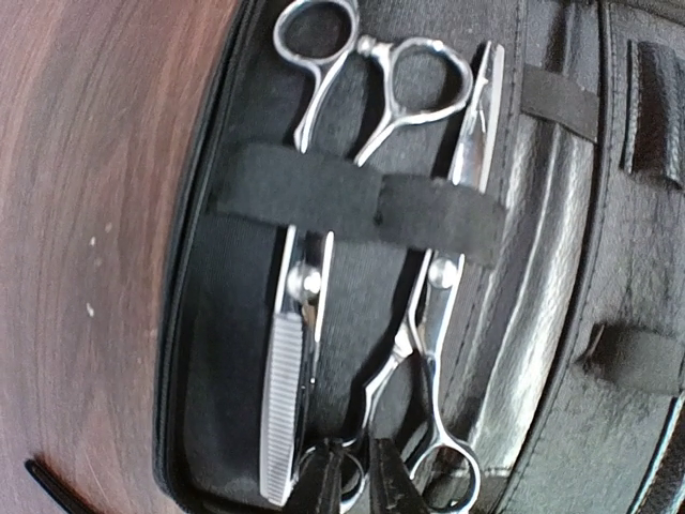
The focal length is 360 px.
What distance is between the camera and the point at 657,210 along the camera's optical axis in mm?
88

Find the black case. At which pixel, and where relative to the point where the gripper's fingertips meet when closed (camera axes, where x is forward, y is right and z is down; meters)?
(218, 311), offset (-0.004, -0.036, -0.042)

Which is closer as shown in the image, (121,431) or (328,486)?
(328,486)

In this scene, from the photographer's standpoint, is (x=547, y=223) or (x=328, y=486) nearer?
(x=328, y=486)

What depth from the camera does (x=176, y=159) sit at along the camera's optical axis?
0.092 meters

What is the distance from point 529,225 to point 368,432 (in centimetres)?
7.6

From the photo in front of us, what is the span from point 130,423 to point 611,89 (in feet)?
0.652

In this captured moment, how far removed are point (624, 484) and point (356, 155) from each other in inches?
5.71

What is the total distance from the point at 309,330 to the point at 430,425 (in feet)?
0.155

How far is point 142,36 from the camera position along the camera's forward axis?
0.086 meters

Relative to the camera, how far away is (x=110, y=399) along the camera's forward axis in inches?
3.83

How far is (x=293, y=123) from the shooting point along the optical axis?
8.6 cm

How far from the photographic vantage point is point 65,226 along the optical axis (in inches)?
3.56

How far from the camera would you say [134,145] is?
9.0 cm

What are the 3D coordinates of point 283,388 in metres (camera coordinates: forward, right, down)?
(0.088, -0.018, 0.031)

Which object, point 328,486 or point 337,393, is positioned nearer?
point 328,486

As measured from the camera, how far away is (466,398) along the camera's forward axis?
0.330ft

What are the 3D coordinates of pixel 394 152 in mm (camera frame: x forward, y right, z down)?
(90, 11, -30)
